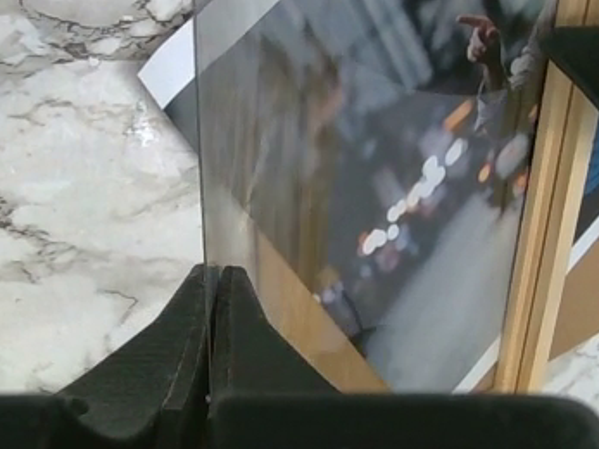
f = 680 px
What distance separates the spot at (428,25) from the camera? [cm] About 28.4 centimetres.
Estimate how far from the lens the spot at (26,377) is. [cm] About 24.2 centimetres.
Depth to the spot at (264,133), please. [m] About 0.256 metres.
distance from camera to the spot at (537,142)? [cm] About 36.1 centimetres.
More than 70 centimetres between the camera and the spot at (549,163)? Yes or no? No.
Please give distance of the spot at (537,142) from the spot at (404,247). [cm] About 9.5 centimetres.
